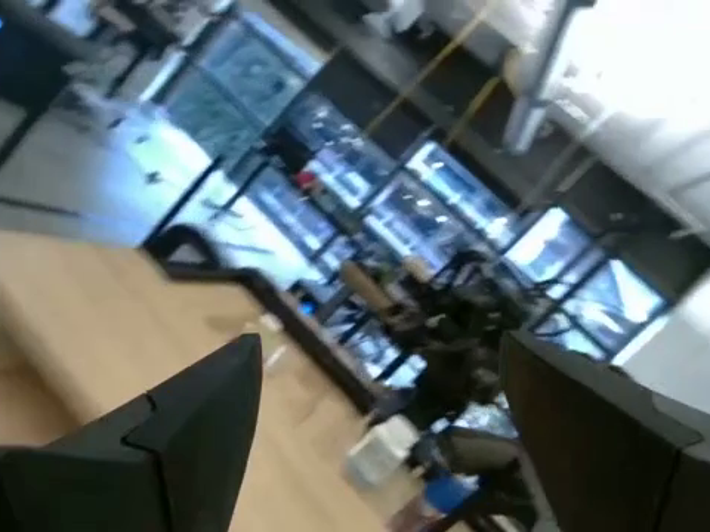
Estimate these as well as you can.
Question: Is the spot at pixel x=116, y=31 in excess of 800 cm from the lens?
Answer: No.

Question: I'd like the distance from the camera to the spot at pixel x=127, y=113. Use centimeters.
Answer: About 393.3 cm from the camera.

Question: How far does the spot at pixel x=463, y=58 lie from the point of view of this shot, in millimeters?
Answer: 3645 mm or so.

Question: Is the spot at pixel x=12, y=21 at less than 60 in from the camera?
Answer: No.

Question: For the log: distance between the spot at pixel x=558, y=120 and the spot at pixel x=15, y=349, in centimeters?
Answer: I get 356.1 cm.

